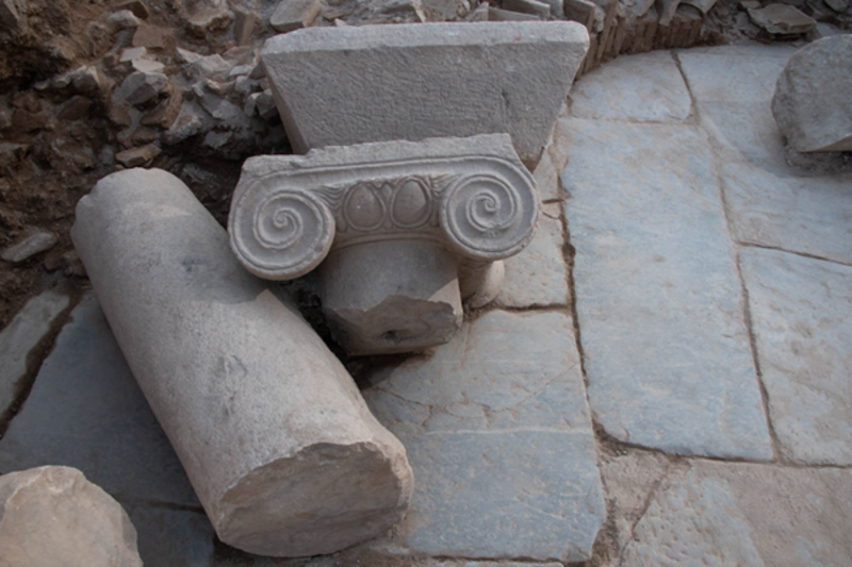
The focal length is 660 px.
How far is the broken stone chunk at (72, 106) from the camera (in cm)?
284.8
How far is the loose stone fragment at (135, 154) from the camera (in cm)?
282.2
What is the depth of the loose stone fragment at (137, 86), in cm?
288.3
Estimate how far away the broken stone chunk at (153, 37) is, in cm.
310.9
